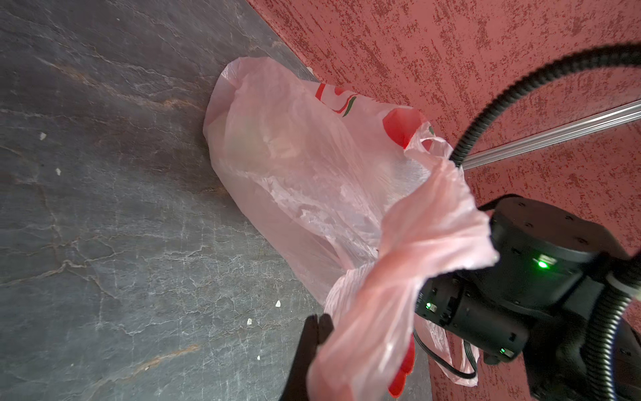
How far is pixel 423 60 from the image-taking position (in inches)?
20.56

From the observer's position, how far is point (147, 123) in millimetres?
250

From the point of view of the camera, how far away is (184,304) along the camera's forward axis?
0.782ft

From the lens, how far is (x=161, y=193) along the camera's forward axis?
0.807 ft

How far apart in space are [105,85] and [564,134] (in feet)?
3.49

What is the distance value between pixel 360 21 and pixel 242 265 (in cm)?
48.7

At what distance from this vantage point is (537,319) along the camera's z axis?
171 millimetres

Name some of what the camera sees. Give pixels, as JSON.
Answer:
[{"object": "plastic bag", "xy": [295, 156]}]

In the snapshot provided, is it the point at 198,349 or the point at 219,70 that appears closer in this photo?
the point at 198,349

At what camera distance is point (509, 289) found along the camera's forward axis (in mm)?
161

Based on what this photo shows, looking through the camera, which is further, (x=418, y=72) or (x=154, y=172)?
(x=418, y=72)

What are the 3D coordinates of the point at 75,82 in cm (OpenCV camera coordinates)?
(-22.8, -10.3, 21.2)

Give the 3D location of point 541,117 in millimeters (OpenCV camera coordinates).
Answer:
(652, -221, 656)

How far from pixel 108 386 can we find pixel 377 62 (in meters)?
0.65

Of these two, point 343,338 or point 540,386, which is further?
point 540,386

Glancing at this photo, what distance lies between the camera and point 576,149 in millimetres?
671

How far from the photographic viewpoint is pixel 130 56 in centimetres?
25.1

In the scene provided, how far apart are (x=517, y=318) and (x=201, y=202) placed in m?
0.33
